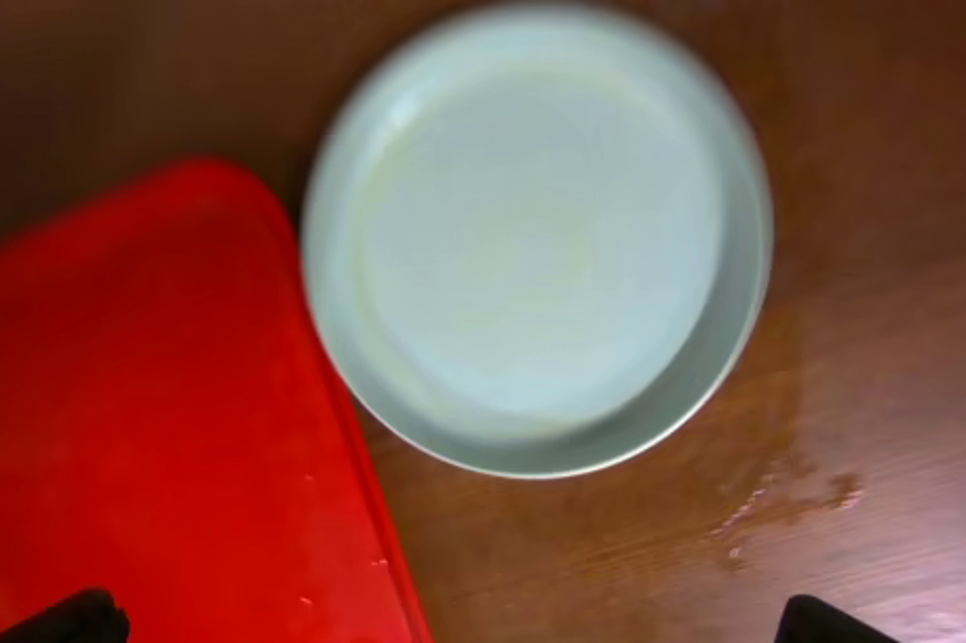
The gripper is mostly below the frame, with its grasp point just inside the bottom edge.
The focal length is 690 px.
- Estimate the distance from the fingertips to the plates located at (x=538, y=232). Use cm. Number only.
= 23.2
